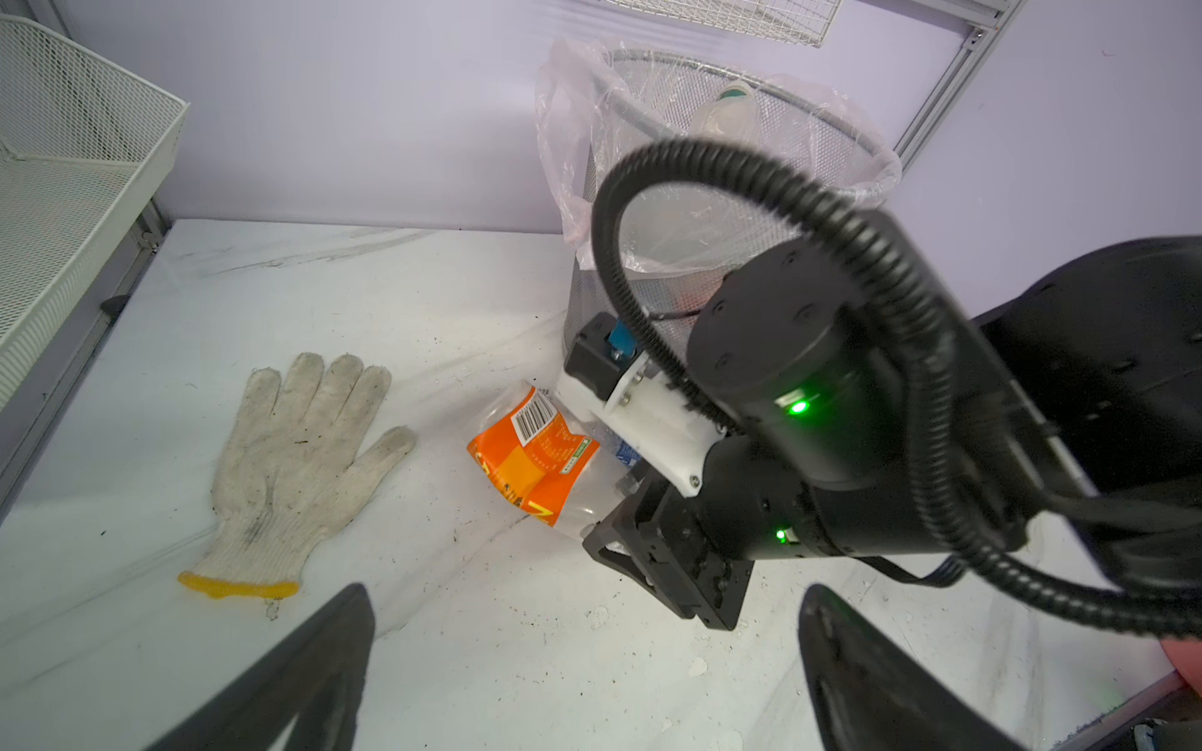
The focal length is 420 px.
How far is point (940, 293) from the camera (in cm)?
9.5
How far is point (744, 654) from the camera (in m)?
0.35
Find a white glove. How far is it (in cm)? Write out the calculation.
Position in the image: (294, 486)
Endpoints: (263, 597), (351, 355)
Apparent size = sqrt((351 - 263)^2 + (597 - 355)^2) = 258 px
True size: about 21.9 cm
Distance = focal length * true size / apparent size = 420 * 21.9 / 258 = 35.7 cm
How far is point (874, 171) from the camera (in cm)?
35.5
